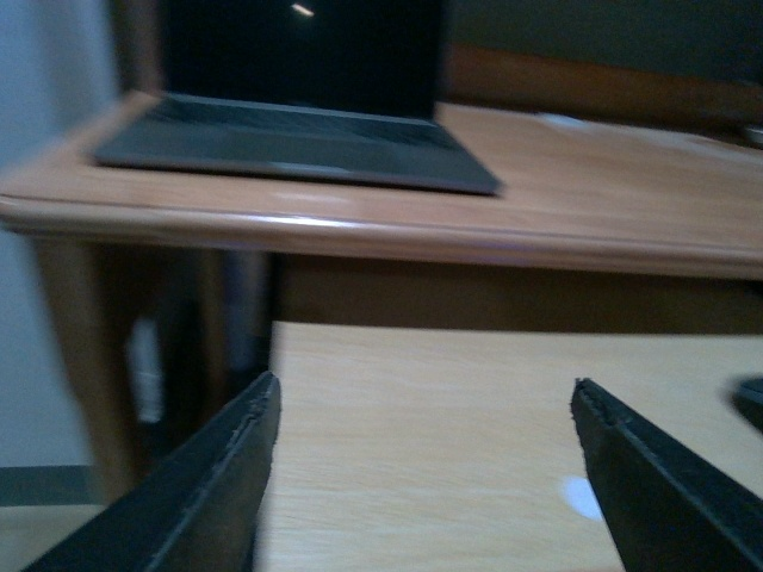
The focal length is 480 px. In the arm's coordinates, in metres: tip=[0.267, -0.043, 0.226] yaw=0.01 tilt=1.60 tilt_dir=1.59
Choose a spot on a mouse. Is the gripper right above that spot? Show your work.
Mouse: at (751, 397)
Going straight down, the gripper lands: below the image
Error right in the image ≈ 0.269 m
Error up in the image ≈ 0.176 m
Image right, in the arm's axes = (cos(yaw), sin(yaw)) = (cos(0.01), sin(0.01)) = (1.000, 0.010)
Image up, in the arm's axes = (-sin(yaw), cos(yaw)) = (-0.010, 1.000)
Move = error right × image right + error up × image up = 0.269 × (1.000, 0.010) + 0.176 × (-0.010, 1.000) = (0.267, 0.179) m
New position = tip + move = (0.267, -0.043) + (0.267, 0.179) = (0.534, 0.136) m
Distance to move = √(0.267² + 0.179²) = 0.321 m
Lined up (within 0.02 m)? 0.321 ≥ 0.02, so no
